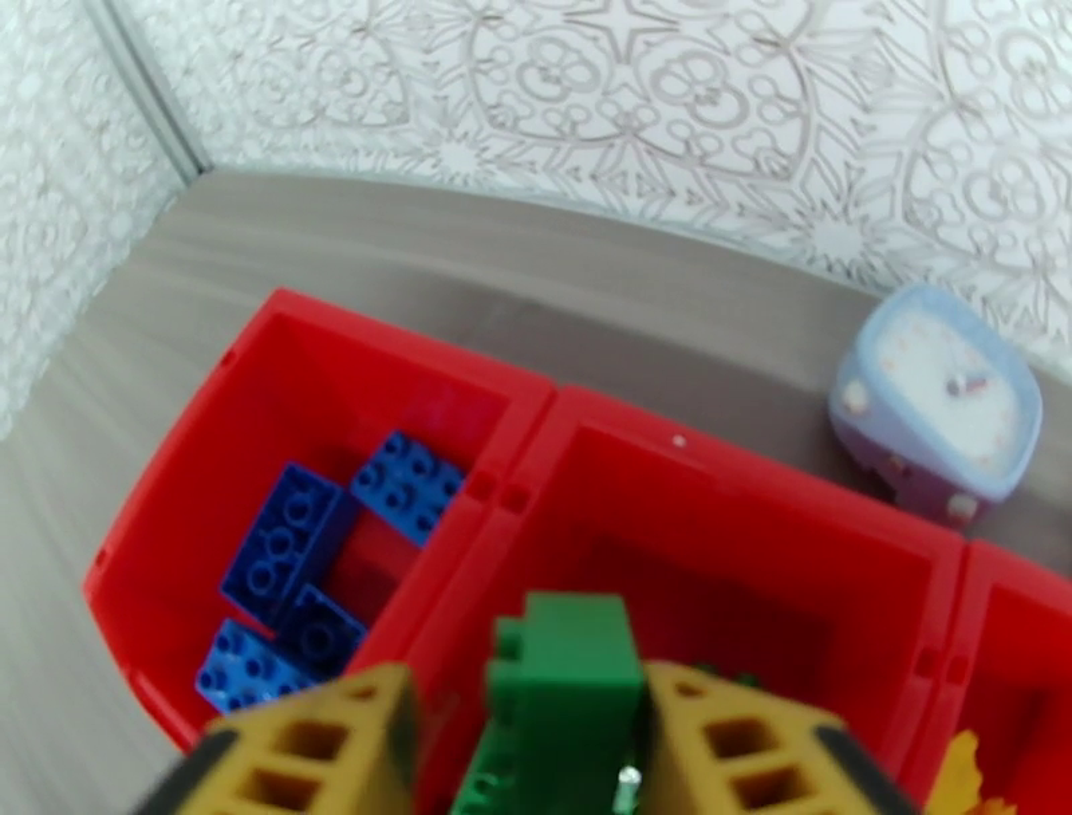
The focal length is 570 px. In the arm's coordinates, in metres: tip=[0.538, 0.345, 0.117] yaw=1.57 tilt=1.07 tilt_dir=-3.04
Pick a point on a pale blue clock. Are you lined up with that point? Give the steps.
Pale blue clock: pixel (935, 402)
Where the gripper would land if it went straight down: (545, 689)
Offset right in the image ≈ 0.143 m
Offset up in the image ≈ 0.087 m
Image right, in the arm's axes = (cos(yaw), sin(yaw)) = (cos(1.57), sin(1.57)) = (0.001, 1.000)
Image up, in the arm's axes = (-sin(yaw), cos(yaw)) = (-1.000, 0.001)
Move = offset right × image right + offset up × image up = 0.143 × (0.001, 1.000) + 0.087 × (-1.000, 0.001) = (-0.087, 0.143) m
Target = tip + move = (0.538, 0.345) + (-0.087, 0.143) = (0.451, 0.488) m
Distance to move = √((-0.087)² + 0.143²) = 0.167 m
Lined up (within 0.02 m)? 0.167 ≥ 0.02, so no
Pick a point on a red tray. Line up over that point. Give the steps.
Red tray: pixel (318, 380)
Where the gripper would land if it went straight down: (545, 689)
Offset right in the image ≈ -0.099 m
Offset up in the image ≈ 0.120 m
Image right, in the arm's axes = (cos(yaw), sin(yaw)) = (cos(1.57), sin(1.57)) = (0.001, 1.000)
Image up, in the arm's axes = (-sin(yaw), cos(yaw)) = (-1.000, 0.001)
Move = offset right × image right + offset up × image up = -0.099 × (0.001, 1.000) + 0.120 × (-1.000, 0.001) = (-0.120, -0.099) m
Target = tip + move = (0.538, 0.345) + (-0.120, -0.099) = (0.418, 0.246) m
Distance to move = √((-0.120)² + (-0.099)²) = 0.156 m
Lined up already (within 0.02 m)? 0.156 ≥ 0.02, so no
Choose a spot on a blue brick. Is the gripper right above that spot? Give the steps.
Blue brick: pixel (303, 524)
Where the gripper would land if it went straight down: (545, 689)
Offset right in the image ≈ -0.106 m
Offset up in the image ≈ 0.066 m
Image right, in the arm's axes = (cos(yaw), sin(yaw)) = (cos(1.57), sin(1.57)) = (0.001, 1.000)
Image up, in the arm's axes = (-sin(yaw), cos(yaw)) = (-1.000, 0.001)
Move = offset right × image right + offset up × image up = -0.106 × (0.001, 1.000) + 0.066 × (-1.000, 0.001) = (-0.066, -0.106) m
Target = tip + move = (0.538, 0.345) + (-0.066, -0.106) = (0.472, 0.239) m
Distance to move = √((-0.066)² + (-0.106)²) = 0.125 m
Lined up (within 0.02 m)? 0.125 ≥ 0.02, so no
